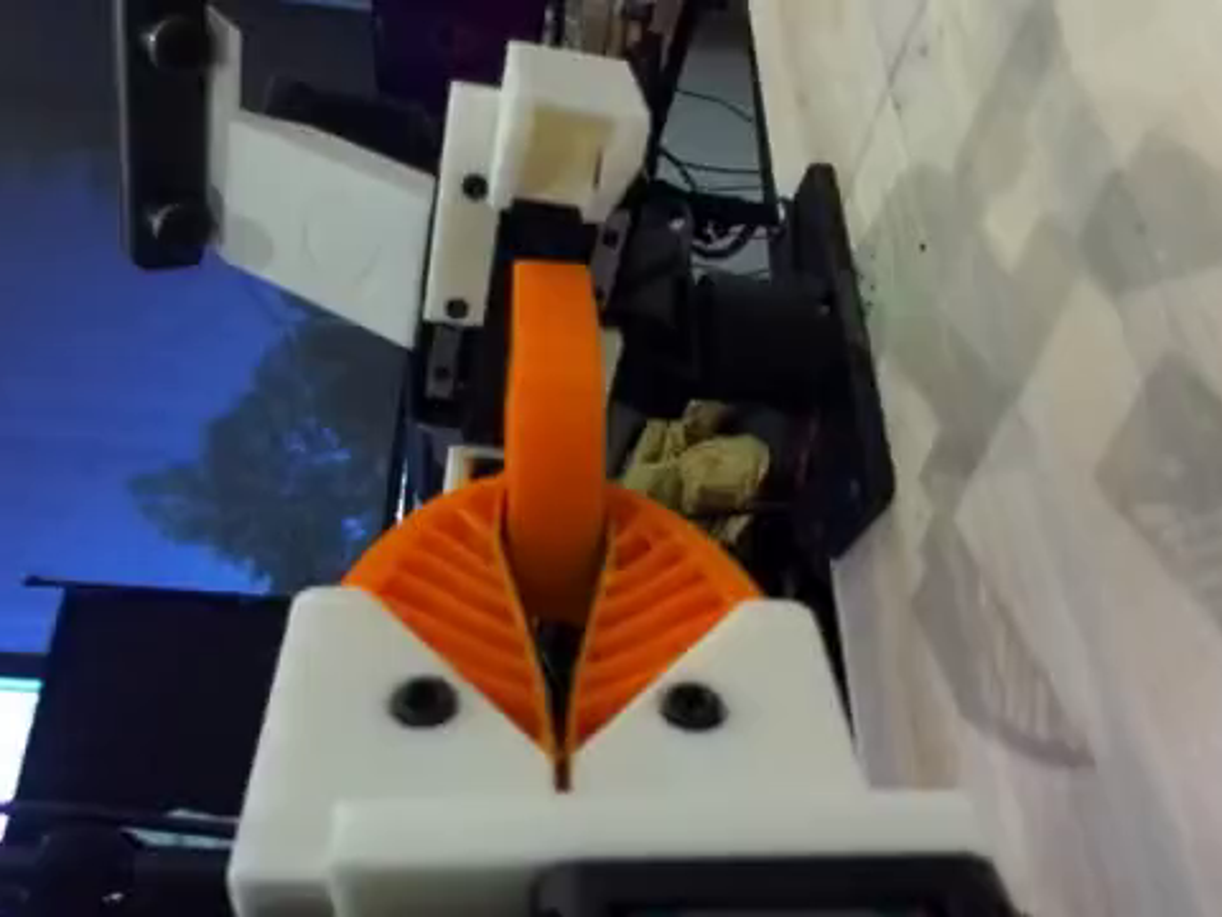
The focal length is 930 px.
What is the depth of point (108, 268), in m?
2.756
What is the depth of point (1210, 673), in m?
0.217
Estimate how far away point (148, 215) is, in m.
0.334
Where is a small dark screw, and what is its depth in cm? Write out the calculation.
Location: (426, 696)
Edges: (390, 701), (456, 701)
Apparent span = 456 - 390 = 66 px
Actual span ≈ 1.0 cm
Distance from the camera = focal length · actual span / apparent span = 930 · 1.0 / 66 = 14.1 cm
